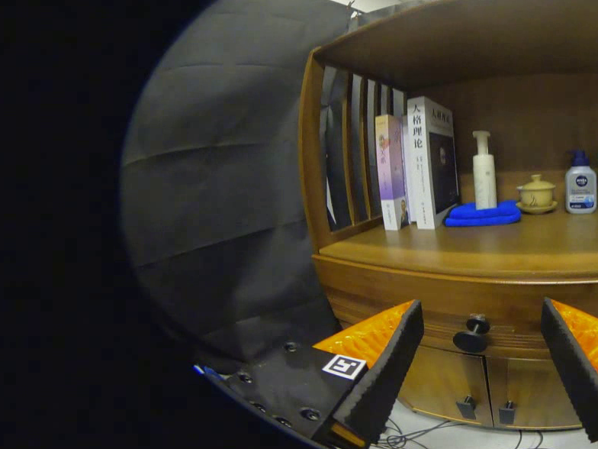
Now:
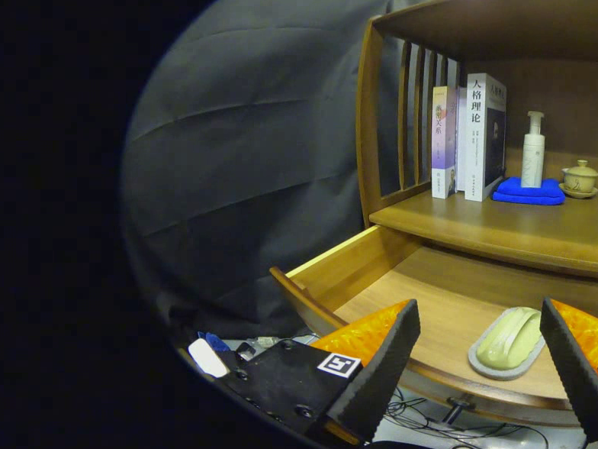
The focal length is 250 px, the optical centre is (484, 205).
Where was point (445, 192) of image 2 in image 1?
[398, 224]
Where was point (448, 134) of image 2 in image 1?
[393, 163]
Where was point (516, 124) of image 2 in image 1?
[463, 148]
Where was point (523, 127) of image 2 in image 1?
[471, 150]
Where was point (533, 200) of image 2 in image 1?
[488, 221]
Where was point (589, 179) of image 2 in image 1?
[546, 192]
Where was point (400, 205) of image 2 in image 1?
[351, 239]
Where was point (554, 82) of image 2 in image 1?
[497, 101]
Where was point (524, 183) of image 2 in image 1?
[478, 206]
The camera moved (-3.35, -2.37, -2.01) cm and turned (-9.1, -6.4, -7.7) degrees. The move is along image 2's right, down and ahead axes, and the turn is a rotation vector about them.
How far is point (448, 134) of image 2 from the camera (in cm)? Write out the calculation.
Match in image 1: (393, 163)
Lens distortion: too large to triangulate
Estimated depth ~ 44.6 cm
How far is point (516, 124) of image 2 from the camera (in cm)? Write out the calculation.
Match in image 1: (463, 148)
Lens distortion: too large to triangulate
Estimated depth ~ 59.0 cm
